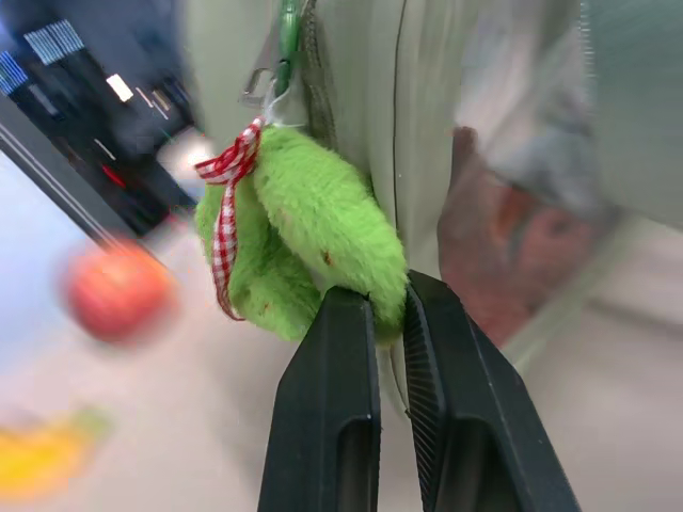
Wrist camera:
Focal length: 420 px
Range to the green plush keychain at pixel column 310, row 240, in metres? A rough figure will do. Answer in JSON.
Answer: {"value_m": 0.09}
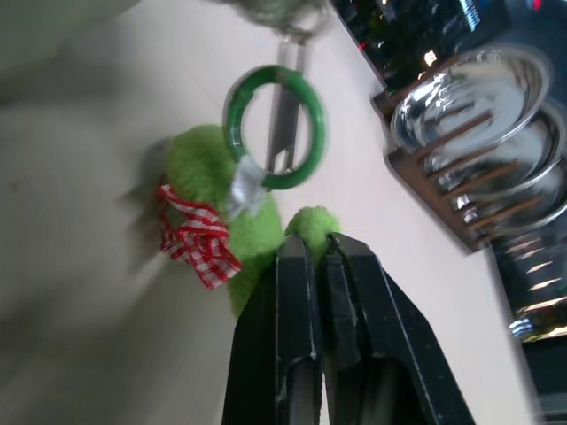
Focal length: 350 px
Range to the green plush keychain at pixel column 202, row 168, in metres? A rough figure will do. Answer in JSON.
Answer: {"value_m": 0.10}
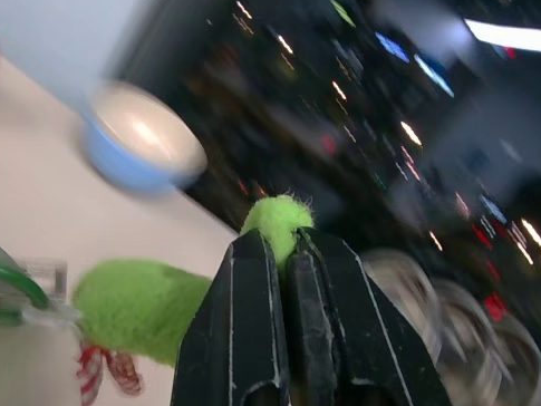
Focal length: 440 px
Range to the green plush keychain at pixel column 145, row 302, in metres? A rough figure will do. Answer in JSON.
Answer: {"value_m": 0.10}
